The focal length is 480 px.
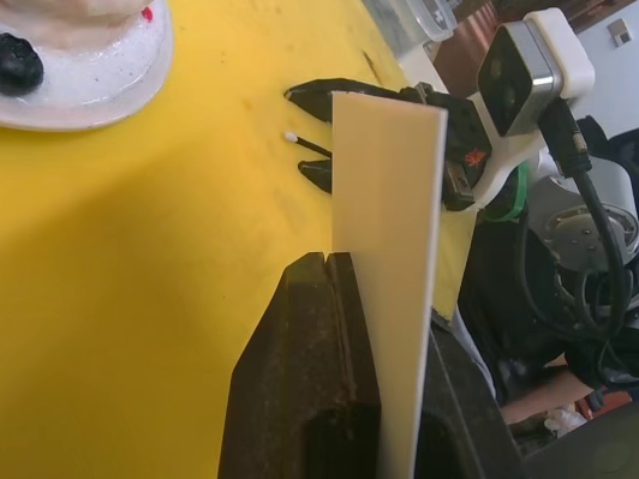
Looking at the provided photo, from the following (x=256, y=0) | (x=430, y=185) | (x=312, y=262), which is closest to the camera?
(x=430, y=185)

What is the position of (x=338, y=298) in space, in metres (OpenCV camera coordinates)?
(0.003, 0.008, 0.068)

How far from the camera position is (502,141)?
0.830 ft

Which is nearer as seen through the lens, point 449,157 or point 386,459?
point 386,459

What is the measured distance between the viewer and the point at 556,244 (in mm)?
289

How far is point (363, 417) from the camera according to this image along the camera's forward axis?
5.5 centimetres

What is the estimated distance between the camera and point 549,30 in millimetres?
210

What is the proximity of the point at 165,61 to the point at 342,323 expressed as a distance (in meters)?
0.114

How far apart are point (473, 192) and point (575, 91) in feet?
0.262

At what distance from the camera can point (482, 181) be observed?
0.900 ft

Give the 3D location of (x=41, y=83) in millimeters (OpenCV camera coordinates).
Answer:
(-64, -36, 104)

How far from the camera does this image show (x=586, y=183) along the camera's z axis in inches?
8.37

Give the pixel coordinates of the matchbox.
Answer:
(388, 252)

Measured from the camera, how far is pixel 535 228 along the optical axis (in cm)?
29.3

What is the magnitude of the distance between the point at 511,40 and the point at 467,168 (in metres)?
0.075

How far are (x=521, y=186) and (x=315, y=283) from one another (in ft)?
0.822

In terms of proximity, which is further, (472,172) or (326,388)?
(472,172)

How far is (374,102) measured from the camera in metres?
0.065
